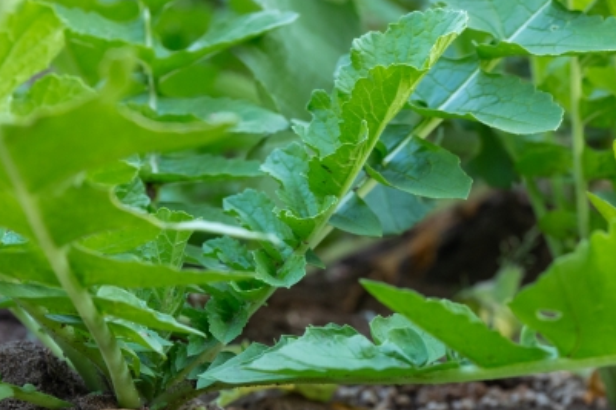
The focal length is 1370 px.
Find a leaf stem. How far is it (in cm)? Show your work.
Pixel: (308, 244)
Edge pixels: (160, 407), (427, 119)
Size in the image = sqrt((427 - 160)^2 + (407 - 119)^2) = 393 px
Real size ≈ 13.2 cm
Depth = focal length * real size / size in the image = 1370 * 13.2 / 393 = 46.0 cm
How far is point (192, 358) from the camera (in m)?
0.46
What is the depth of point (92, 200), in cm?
36.5
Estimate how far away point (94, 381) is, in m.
0.47
